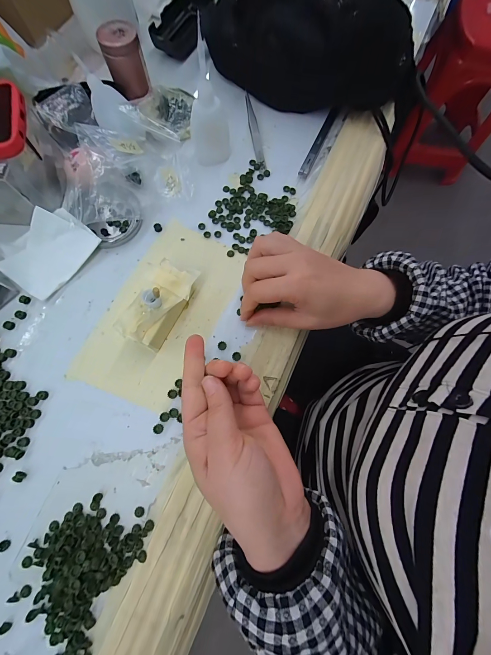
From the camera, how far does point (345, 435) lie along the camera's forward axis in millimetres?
293

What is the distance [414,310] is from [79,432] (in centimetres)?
33.4

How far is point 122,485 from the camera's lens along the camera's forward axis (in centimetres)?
24.4

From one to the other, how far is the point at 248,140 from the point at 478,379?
1.153 feet

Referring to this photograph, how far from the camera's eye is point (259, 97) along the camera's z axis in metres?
0.368

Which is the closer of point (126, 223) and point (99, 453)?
point (99, 453)

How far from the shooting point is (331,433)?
0.311 metres

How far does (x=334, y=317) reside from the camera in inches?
9.70

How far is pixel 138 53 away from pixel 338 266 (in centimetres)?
34.4

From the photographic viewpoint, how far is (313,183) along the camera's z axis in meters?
0.329

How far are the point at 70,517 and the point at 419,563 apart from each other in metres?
0.263

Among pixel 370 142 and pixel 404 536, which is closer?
pixel 404 536

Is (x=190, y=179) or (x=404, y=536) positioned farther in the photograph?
(x=190, y=179)

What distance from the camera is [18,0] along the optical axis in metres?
0.336

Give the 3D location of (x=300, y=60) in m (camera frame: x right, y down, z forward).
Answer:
(0.062, -0.305, 0.306)

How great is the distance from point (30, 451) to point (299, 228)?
0.353 meters

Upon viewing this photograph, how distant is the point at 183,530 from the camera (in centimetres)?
22.9

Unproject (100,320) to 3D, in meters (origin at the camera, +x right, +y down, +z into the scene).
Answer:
(-0.153, -0.007, 0.282)

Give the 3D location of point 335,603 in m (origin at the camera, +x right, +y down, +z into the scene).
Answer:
(0.051, 0.156, 0.153)

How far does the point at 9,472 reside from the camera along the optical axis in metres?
0.242

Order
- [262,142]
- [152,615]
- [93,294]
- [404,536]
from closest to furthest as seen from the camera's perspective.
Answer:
[404,536], [152,615], [93,294], [262,142]

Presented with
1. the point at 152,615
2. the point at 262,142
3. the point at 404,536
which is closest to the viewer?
the point at 404,536

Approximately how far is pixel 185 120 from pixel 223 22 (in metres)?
0.109
